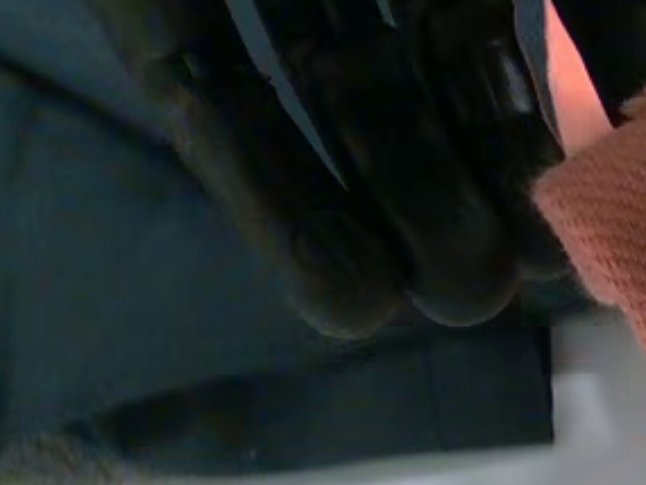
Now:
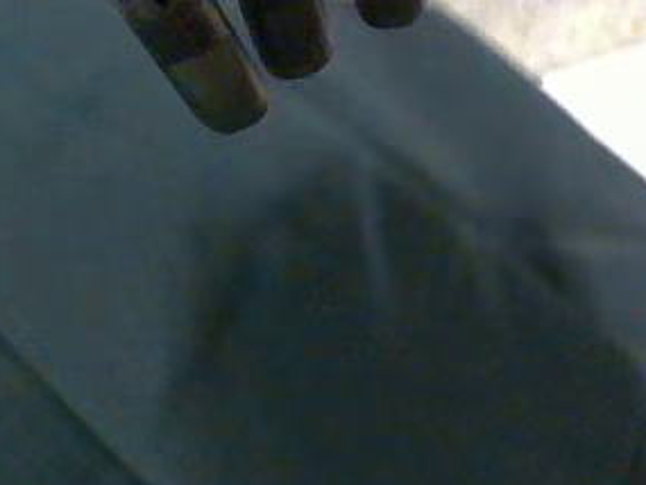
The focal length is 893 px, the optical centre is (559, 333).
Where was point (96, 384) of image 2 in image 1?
[147, 127]
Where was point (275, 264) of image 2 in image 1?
[247, 14]
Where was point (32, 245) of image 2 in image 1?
[58, 38]
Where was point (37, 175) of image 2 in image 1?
out of view
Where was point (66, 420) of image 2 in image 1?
[135, 157]
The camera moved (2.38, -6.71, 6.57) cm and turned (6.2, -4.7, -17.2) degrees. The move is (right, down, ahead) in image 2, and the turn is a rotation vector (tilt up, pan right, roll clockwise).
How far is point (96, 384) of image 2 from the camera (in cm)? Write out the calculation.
Match in image 1: (147, 127)
Lens distortion: small
Corrected for the turn = (147, 127) rotated by (-6.2, 4.7, 17.2) degrees = (301, 135)
Parallax in y = 135 - 384 = -249 px
Pixels from centre = 135 - 333 = -198 px
Depth = (focal length * move down - pixels from centre * move ahead) / parallax = (893 * (-6.71) - (-198) * 6.57) / (-249) = (-5992.03 - (-1300.86)) / (-249) = -4691.17 / (-249) = 18.8 cm
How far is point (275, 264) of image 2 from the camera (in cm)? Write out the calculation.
Match in image 1: (247, 14)
Lens distortion: small
Corrected for the turn = (247, 14) rotated by (-6.2, 4.7, 17.2) degrees = (423, 61)
Parallax in y = 61 - 264 = -203 px
Pixels from centre = 61 - 333 = -272 px
Depth = (focal length * move down - pixels from centre * move ahead) / parallax = (893 * (-6.71) - (-272) * 6.57) / (-203) = (-5992.03 - (-1787.04)) / (-203) = -4204.99 / (-203) = 20.7 cm
